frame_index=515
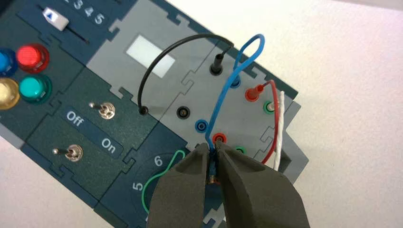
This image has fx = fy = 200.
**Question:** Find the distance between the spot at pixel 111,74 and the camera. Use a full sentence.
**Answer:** The spot at pixel 111,74 is at a depth of 21.2 cm.

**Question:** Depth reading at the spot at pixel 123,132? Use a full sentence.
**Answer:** The range from the camera to the spot at pixel 123,132 is 20.6 cm.

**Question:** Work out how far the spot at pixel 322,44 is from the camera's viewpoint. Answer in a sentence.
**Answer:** The distance from the camera to the spot at pixel 322,44 comes out to 30.2 cm.

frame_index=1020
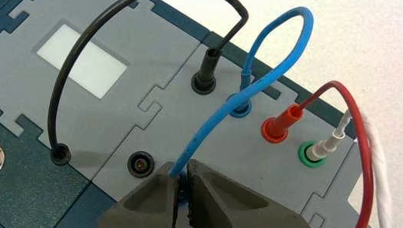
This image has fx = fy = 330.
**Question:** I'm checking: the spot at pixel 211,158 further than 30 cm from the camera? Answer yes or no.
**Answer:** no

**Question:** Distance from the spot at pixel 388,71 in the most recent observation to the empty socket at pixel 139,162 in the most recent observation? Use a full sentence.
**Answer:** A straight line from the empty socket at pixel 139,162 in the most recent observation to the spot at pixel 388,71 in the most recent observation would be 24.4 cm long.

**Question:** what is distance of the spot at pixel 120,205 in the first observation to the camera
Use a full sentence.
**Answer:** The image puts the spot at pixel 120,205 in the first observation at a depth of 19.9 cm.

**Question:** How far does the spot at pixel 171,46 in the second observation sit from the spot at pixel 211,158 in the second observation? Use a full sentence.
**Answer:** The estimated distance from the spot at pixel 171,46 in the second observation to the spot at pixel 211,158 in the second observation is 6.8 cm.

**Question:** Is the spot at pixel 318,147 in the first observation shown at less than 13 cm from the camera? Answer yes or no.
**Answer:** no

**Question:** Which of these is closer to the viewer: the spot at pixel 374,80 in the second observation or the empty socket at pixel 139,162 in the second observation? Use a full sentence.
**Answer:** Between the spot at pixel 374,80 in the second observation and the empty socket at pixel 139,162 in the second observation, the one closer to the camera is the empty socket at pixel 139,162 in the second observation.

